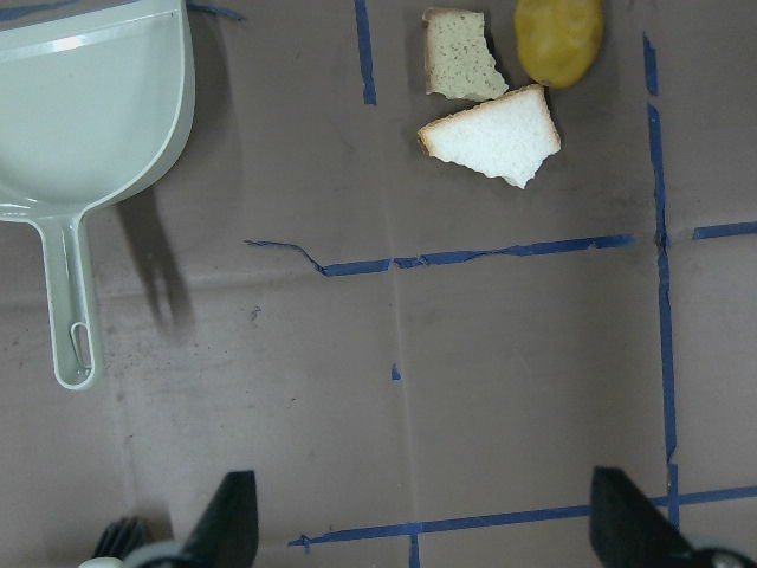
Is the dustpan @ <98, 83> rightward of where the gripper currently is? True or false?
false
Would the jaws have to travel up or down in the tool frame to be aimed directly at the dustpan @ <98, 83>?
up
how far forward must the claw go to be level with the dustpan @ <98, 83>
about 12.4 in
